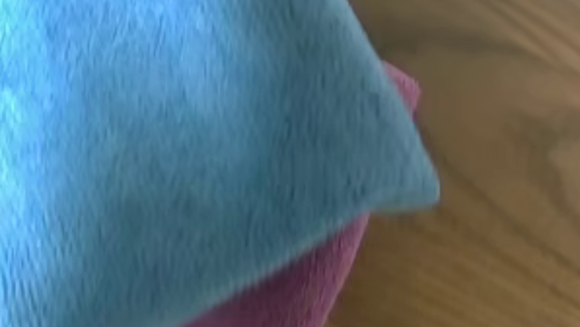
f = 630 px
Prompt: Pixel <435, 146> — depth (cm)? Just the number.
Response: 28.5

Prompt: From this vantage point, how far off is pixel <343, 318> (cm)? Just the number.
Response: 25.9

Prompt: If you stretched a string from pixel <479, 166> straight to pixel <394, 318>, how long would it be (cm)? Just the number.
Response: 7.6

